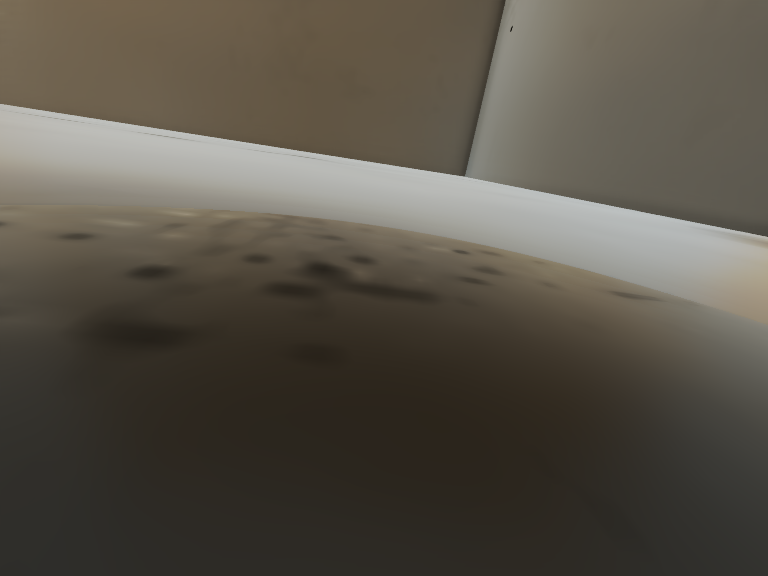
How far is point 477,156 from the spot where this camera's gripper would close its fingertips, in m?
0.268

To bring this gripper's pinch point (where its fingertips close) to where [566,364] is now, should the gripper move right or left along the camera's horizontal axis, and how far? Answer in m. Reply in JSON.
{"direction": "right", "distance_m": 0.029}

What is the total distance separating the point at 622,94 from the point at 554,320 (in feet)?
0.480

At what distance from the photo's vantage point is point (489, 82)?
31.7 centimetres

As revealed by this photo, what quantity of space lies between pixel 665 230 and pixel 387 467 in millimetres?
58

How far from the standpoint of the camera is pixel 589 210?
74 mm

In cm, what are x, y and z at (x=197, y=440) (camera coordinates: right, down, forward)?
(-1.4, 1.2, 2.4)

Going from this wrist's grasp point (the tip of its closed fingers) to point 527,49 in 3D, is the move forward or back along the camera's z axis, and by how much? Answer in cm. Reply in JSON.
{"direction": "forward", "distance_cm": 11.7}

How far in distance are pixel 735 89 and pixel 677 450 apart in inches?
5.00

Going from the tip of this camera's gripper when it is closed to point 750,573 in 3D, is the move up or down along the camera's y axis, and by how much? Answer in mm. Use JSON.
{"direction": "down", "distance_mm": 17}

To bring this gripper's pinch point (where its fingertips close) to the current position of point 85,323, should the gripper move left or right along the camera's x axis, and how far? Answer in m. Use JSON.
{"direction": "left", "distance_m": 0.029}

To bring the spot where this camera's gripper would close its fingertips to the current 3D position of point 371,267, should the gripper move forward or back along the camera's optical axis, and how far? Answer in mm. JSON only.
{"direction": "back", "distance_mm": 55}

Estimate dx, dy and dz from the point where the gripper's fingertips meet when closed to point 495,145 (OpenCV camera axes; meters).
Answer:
(0.106, -0.131, 0.157)

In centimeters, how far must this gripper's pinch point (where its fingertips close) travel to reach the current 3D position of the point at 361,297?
7.0

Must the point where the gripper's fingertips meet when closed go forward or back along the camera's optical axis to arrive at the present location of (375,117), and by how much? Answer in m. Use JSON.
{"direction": "forward", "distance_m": 0.213}

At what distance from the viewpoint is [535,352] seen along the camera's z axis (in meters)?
0.044

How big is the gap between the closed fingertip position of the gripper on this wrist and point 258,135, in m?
0.306

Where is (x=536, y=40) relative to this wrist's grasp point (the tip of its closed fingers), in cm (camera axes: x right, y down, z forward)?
(11.6, -18.4, 10.4)

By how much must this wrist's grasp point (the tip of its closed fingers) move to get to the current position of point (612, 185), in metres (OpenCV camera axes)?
(0.107, -0.048, 0.015)

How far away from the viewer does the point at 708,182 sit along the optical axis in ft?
0.324
